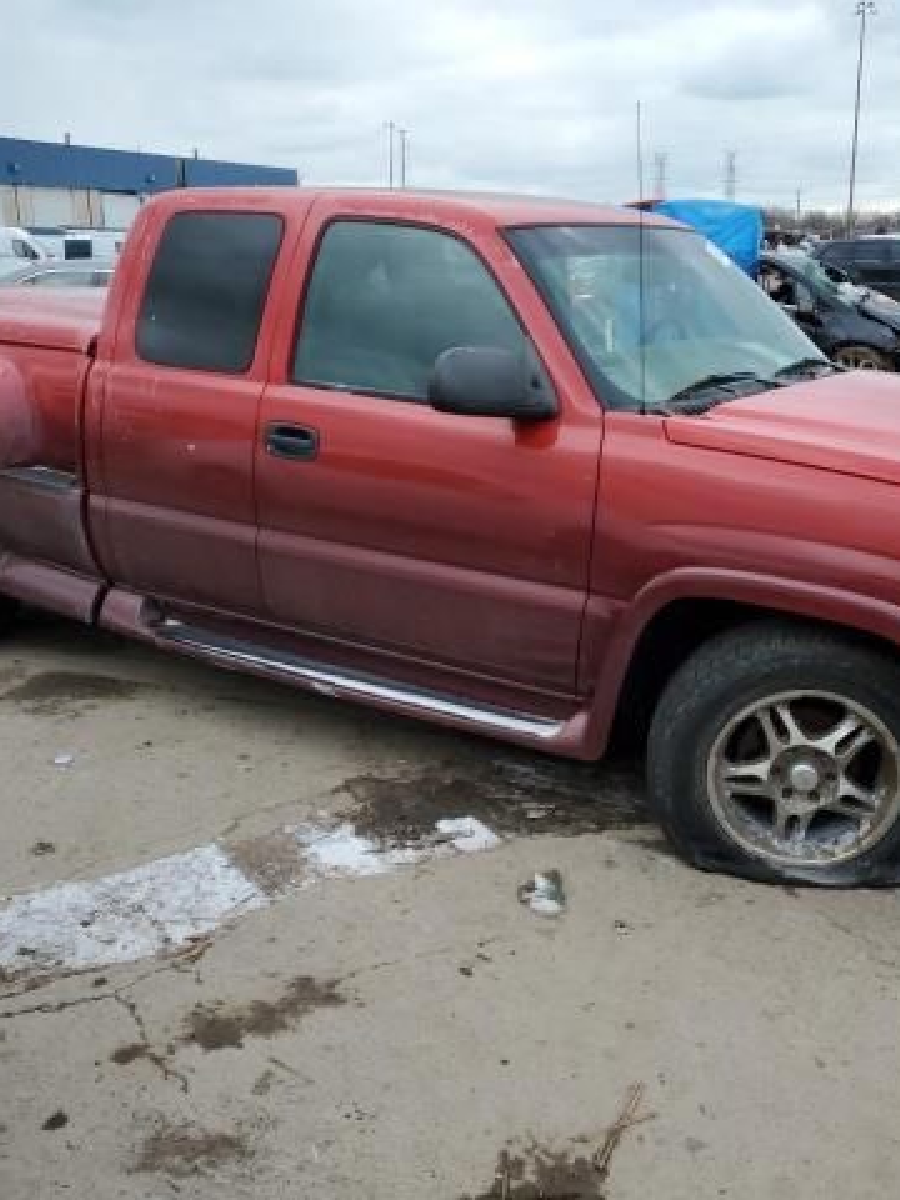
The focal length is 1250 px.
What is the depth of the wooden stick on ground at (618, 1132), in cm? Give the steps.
Edges: (645, 1086), (596, 1171)
Physical span ≈ 20.1 cm
Apparent span = √((645 - 596)² + (1171 - 1086)²) = 98 px
Depth = focal length × physical span / apparent span = 1250 × 20.1 / 98 = 256.4 cm
